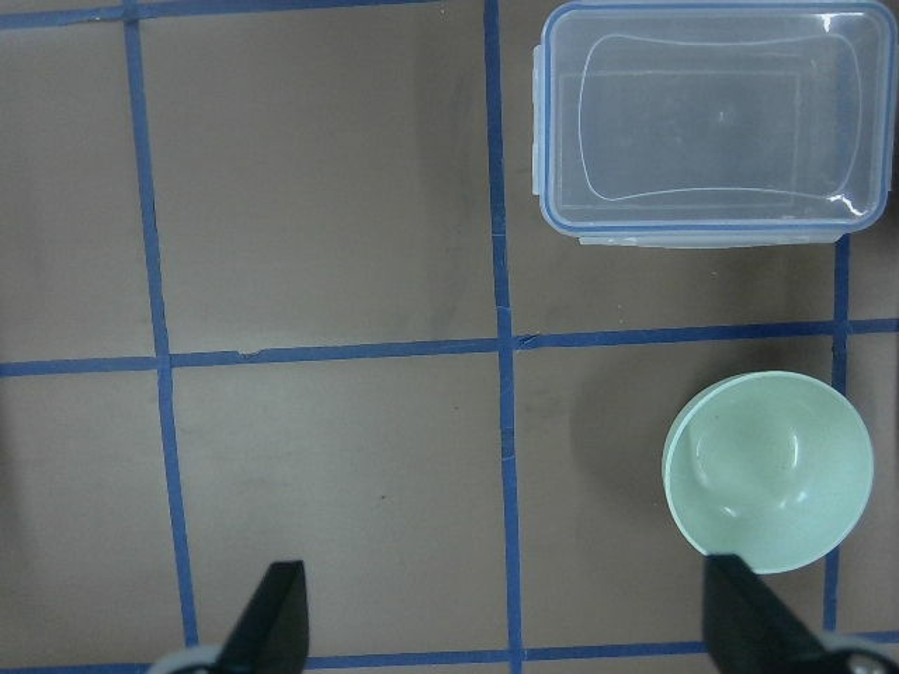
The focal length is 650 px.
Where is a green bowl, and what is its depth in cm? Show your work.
Position in the image: (769, 455)
Endpoints: (768, 372), (768, 572)
Apparent size = 572 - 372 = 200 px
Real size: about 13.2 cm
Depth = focal length * real size / apparent size = 650 * 13.2 / 200 = 42.9 cm
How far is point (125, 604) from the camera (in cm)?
49.5
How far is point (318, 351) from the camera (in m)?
0.468
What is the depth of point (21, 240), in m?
0.461
